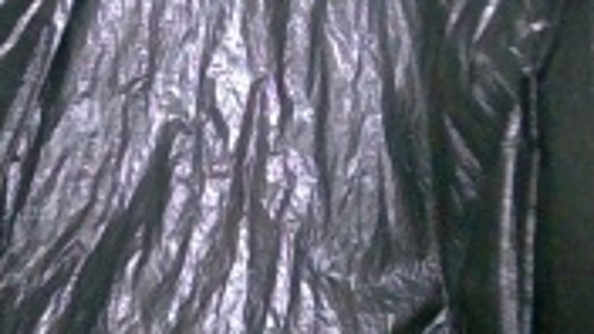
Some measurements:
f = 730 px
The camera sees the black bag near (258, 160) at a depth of 12.5 centimetres.
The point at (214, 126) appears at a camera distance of 12.6 centimetres.
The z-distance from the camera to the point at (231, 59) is 13.1 centimetres.
